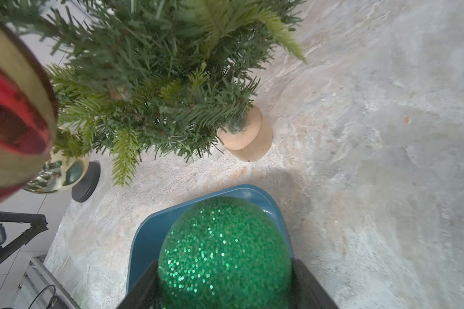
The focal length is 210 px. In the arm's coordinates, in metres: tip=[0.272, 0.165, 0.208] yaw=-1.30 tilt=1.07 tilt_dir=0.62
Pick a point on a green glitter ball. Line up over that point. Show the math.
Green glitter ball: pixel (225, 259)
Going straight down, the gripper lands at: (225, 268)
Error right in the picture ≈ 0.011 m
Error up in the picture ≈ 0.002 m
Picture right, in the arm's axes = (cos(yaw), sin(yaw)) = (cos(-1.30), sin(-1.30)) = (0.267, -0.964)
Picture up, in the arm's axes = (-sin(yaw), cos(yaw)) = (0.964, 0.267)
Move = error right * picture right + error up * picture up = 0.011 * (0.267, -0.964) + 0.002 * (0.964, 0.267) = (0.005, -0.010) m
Goal = tip + move = (0.272, 0.165) + (0.005, -0.010) = (0.277, 0.155) m
Distance to move = sqrt(0.005^2 + (-0.010)^2) = 0.011 m
Lined up already (within 0.02 m)? 0.011 < 0.02, so yes
